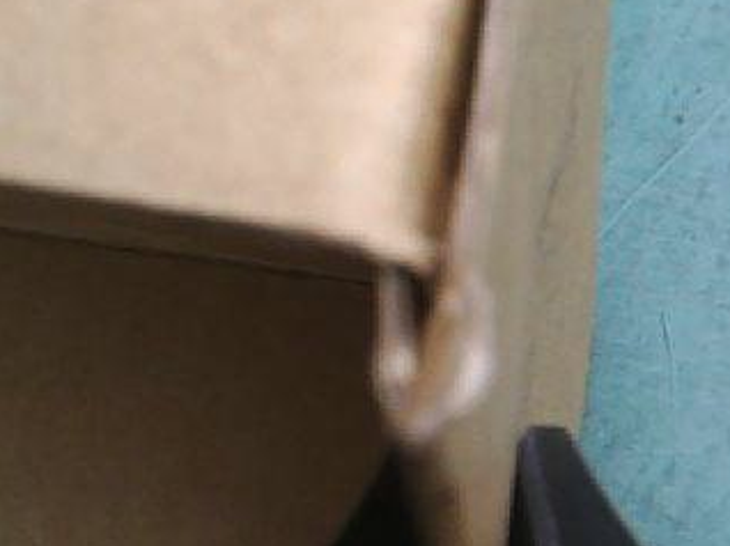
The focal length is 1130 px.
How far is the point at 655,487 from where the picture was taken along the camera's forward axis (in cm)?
24.6

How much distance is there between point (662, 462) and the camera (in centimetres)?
24.7

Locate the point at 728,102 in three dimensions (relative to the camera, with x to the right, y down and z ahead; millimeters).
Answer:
(90, -42, 273)

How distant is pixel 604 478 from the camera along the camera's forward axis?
0.248 metres

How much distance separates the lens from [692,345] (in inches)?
10.03

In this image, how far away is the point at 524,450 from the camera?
111 millimetres

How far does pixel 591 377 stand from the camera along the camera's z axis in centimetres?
25.6

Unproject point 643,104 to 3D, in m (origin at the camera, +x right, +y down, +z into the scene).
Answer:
(0.069, -0.042, 0.276)

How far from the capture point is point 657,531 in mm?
243

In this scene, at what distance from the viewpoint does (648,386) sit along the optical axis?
0.831 feet

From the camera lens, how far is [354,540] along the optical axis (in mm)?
96

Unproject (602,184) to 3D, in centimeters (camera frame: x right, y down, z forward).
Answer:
(5.7, -2.1, 27.0)
